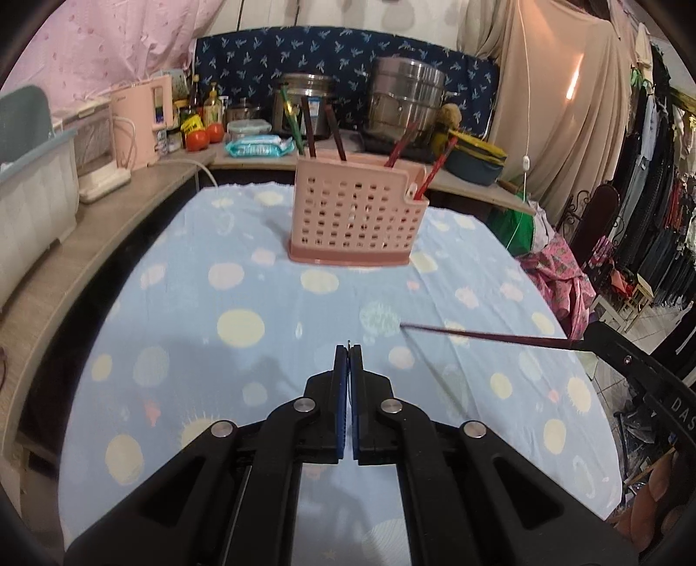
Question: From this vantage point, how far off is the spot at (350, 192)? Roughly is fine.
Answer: About 31 cm.

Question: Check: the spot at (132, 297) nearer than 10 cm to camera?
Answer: No.

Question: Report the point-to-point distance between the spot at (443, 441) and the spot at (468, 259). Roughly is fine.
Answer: About 45 cm.

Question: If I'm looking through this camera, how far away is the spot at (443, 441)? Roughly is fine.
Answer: About 7 cm.

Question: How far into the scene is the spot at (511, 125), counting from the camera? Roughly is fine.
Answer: About 92 cm.

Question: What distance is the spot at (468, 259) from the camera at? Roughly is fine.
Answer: About 46 cm.

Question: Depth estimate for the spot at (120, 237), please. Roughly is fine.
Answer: About 29 cm.

